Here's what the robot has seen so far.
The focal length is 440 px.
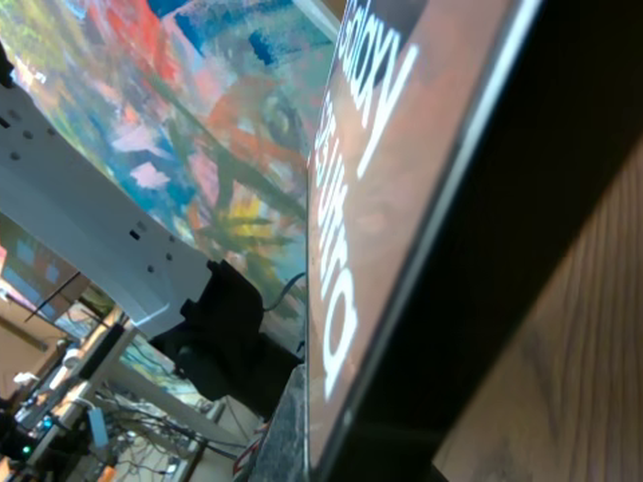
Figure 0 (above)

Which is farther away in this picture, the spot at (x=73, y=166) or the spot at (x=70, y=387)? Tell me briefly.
The spot at (x=70, y=387) sits farther back.

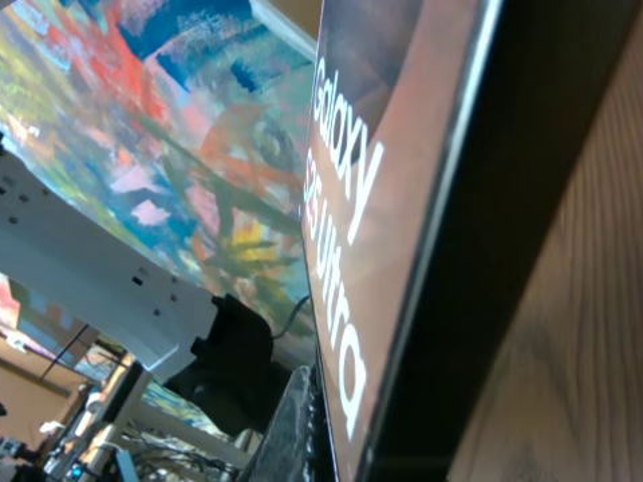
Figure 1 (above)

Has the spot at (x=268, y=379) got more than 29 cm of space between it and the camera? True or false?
true

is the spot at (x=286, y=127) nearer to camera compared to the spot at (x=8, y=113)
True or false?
true

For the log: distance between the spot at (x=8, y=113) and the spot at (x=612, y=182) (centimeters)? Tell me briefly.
Around 138.6 cm, point to point.

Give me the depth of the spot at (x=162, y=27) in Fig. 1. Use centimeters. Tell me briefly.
About 81.9 cm from the camera.

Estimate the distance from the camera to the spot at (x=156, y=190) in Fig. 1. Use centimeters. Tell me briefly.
About 123.0 cm from the camera.

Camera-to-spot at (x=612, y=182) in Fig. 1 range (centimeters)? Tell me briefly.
It's 31.6 cm away.

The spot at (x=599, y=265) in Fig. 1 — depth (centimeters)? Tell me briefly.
That's 28.7 cm.

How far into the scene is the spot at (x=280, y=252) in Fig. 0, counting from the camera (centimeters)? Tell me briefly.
It's about 133.9 cm away.

